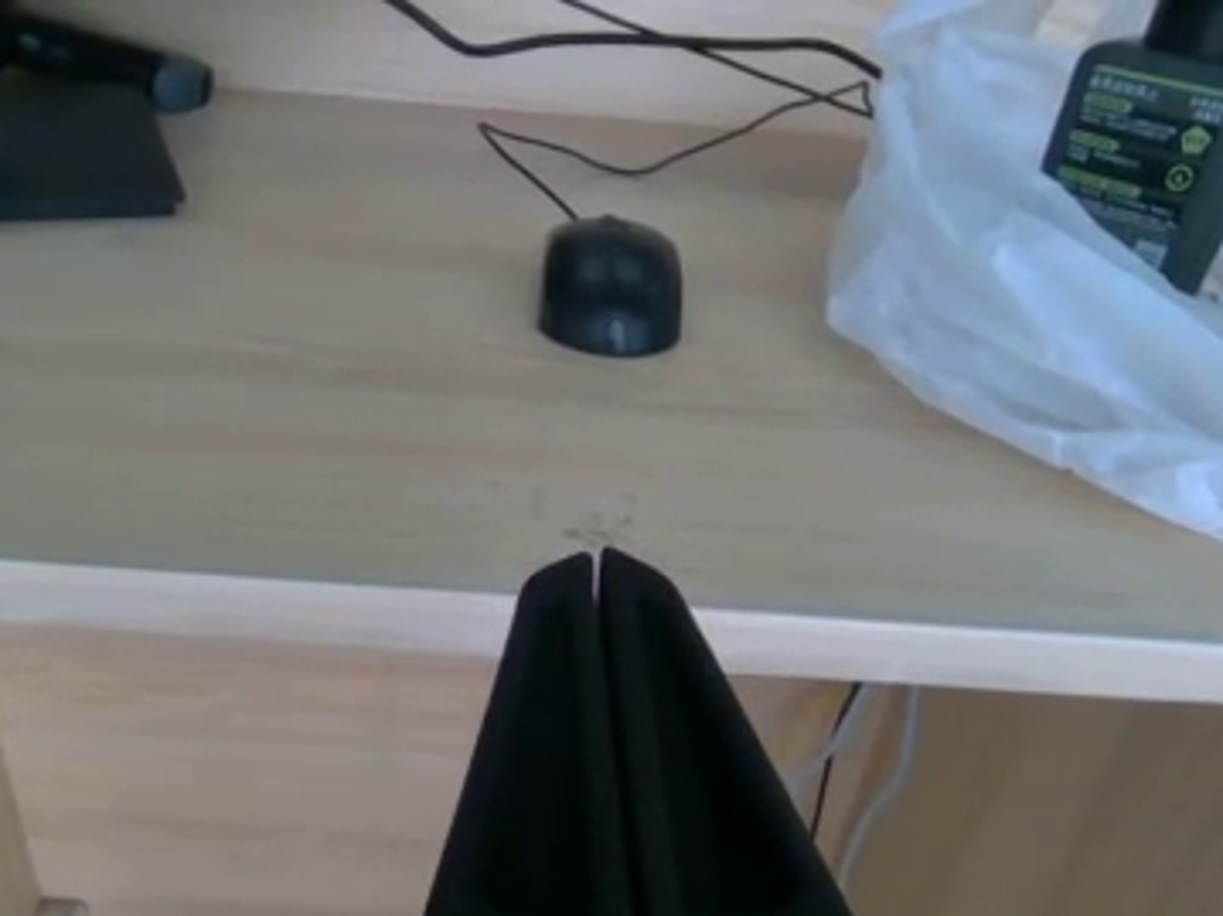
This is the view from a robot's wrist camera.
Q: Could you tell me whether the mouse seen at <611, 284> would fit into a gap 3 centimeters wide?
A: No
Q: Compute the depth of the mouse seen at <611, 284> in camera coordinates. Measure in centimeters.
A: About 40.3 centimeters
